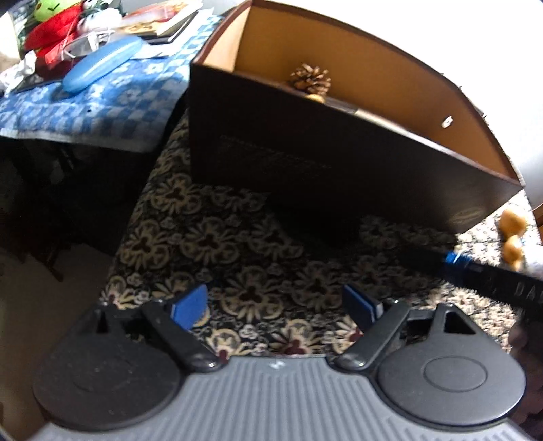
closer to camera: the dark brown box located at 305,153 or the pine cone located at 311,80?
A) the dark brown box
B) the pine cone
A
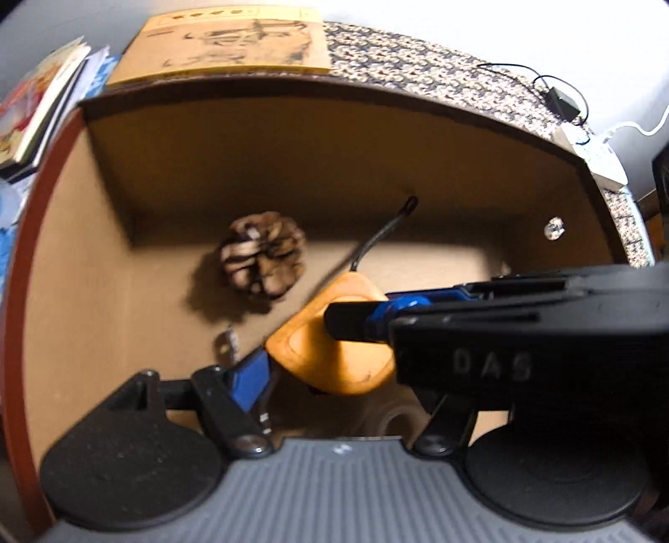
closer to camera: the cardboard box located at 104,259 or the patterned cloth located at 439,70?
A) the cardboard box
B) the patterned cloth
A
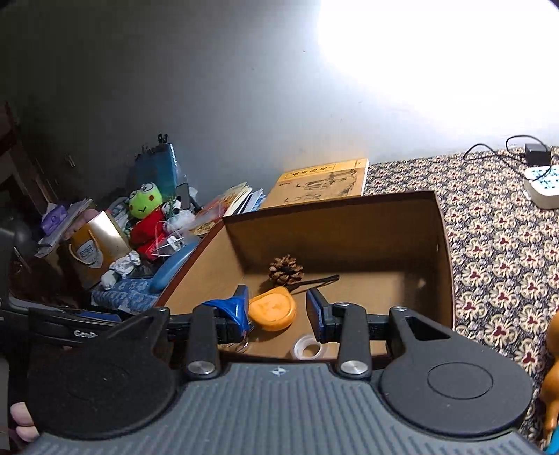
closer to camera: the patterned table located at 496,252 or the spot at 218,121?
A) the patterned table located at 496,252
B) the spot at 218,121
A
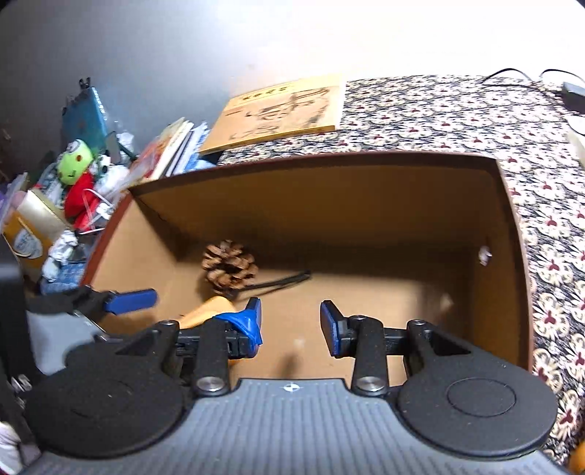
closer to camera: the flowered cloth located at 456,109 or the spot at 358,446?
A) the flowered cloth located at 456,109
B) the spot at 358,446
B
